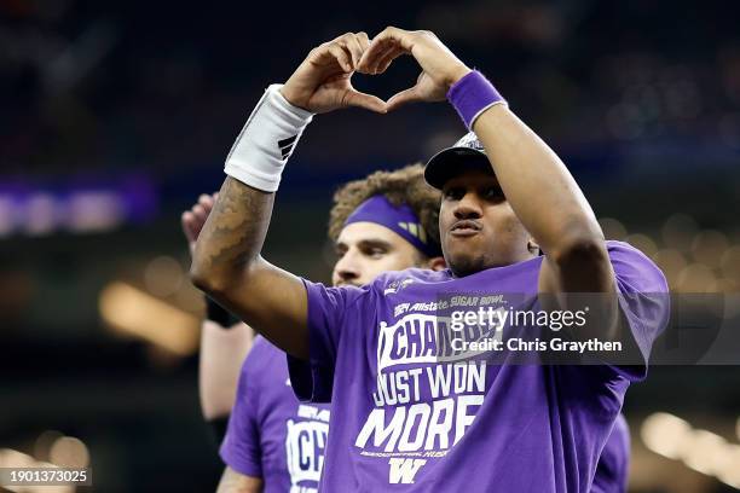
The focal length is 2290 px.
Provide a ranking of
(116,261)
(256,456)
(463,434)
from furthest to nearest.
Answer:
1. (116,261)
2. (256,456)
3. (463,434)

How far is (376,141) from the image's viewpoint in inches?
1162

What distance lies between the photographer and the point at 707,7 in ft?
109

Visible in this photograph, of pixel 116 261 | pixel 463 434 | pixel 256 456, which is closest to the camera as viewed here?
pixel 463 434

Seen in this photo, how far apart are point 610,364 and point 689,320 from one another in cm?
92

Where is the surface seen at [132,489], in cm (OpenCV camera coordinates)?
(-358, 367, 3453)

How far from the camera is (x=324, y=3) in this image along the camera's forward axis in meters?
35.5

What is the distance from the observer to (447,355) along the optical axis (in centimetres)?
522

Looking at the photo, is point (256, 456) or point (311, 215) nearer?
point (256, 456)

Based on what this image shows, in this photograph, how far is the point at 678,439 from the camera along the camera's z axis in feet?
118

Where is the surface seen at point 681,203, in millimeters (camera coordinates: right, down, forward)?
(3919, -540, 28859)

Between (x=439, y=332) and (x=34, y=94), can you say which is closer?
(x=439, y=332)

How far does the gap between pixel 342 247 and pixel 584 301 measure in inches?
119

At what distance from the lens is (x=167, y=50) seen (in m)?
34.4

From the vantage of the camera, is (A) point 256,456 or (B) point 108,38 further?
(B) point 108,38

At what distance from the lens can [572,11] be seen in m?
33.2

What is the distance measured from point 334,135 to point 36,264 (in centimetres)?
575

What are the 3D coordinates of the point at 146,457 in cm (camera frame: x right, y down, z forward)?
(-348, 329, 3572)

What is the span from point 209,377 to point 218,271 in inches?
123

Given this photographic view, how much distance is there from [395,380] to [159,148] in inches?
1013

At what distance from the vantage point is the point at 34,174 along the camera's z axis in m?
29.5

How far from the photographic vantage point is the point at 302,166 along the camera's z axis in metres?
29.2

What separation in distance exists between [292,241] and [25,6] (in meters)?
5.54
